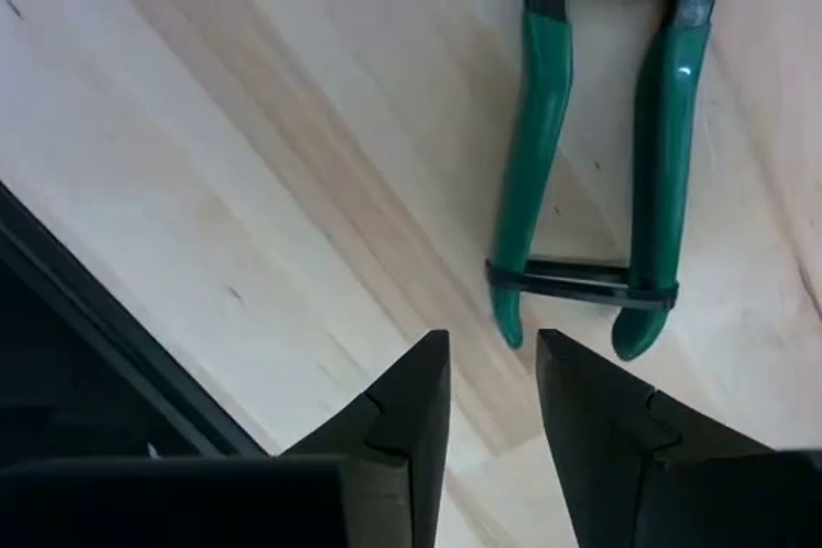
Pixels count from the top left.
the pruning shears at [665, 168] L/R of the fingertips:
Right
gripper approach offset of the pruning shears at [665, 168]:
2.7 cm
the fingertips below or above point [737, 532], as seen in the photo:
Above
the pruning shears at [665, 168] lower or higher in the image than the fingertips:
Higher
